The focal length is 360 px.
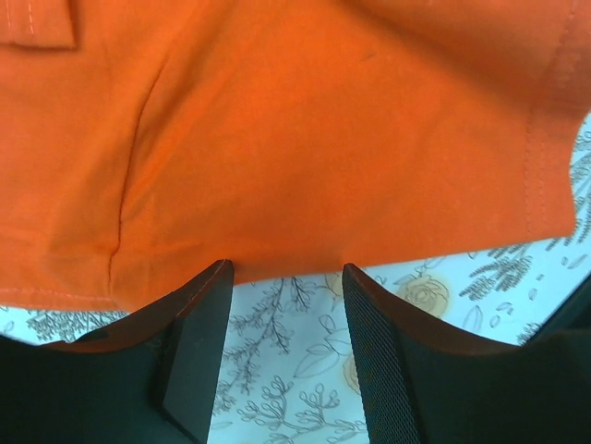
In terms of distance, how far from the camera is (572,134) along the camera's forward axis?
5.61 inches

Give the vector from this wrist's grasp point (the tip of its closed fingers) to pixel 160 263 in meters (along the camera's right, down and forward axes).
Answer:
(-0.053, -0.002, 0.005)

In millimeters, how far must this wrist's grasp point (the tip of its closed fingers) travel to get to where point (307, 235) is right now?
17

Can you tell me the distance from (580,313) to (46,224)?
0.25 meters

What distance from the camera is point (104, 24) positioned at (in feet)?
0.41

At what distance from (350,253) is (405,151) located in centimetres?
4.8

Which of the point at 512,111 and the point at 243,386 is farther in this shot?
the point at 243,386

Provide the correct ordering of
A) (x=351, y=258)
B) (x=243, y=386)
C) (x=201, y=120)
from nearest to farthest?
(x=201, y=120) < (x=351, y=258) < (x=243, y=386)

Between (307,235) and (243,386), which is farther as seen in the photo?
(243,386)

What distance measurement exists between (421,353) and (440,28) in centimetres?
11.2

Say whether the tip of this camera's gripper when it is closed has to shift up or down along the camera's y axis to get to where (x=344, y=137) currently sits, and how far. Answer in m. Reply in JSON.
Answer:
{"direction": "up", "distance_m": 0.052}

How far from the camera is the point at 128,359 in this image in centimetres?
5.6

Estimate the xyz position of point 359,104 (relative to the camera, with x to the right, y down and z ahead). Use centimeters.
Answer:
(2.7, -4.6, 13.8)

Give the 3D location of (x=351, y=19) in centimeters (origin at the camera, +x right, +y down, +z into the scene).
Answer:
(2.3, -7.3, 12.9)

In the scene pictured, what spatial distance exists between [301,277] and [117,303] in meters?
0.08

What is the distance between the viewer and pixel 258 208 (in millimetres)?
151

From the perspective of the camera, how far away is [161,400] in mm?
70

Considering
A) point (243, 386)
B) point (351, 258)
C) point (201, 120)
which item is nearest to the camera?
point (201, 120)

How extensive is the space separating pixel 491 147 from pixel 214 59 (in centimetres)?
11.4

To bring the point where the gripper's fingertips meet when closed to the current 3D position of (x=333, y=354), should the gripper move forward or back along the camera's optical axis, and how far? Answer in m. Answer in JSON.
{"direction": "forward", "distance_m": 0.031}

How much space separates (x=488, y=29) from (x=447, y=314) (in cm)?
12.2

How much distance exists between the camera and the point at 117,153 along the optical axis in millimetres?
138

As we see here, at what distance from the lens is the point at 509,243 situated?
0.16m

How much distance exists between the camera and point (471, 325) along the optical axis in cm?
17.6

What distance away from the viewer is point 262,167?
146mm

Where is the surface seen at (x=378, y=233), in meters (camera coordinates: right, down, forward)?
(0.038, 0.003, 0.154)

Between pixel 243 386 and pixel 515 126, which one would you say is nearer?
pixel 515 126
